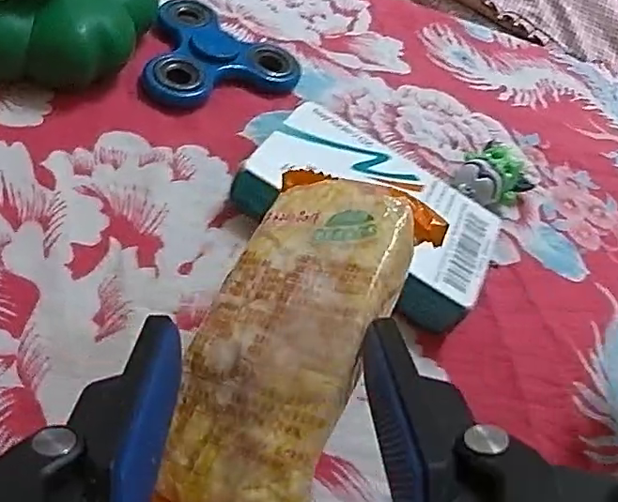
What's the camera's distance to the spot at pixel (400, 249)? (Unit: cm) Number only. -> 13.1
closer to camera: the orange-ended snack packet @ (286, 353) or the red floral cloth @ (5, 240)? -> orange-ended snack packet
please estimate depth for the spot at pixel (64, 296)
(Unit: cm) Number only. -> 15.4
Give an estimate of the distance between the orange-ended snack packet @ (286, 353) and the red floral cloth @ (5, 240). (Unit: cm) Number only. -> 9.8
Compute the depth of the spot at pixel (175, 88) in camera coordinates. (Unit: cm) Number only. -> 21.1
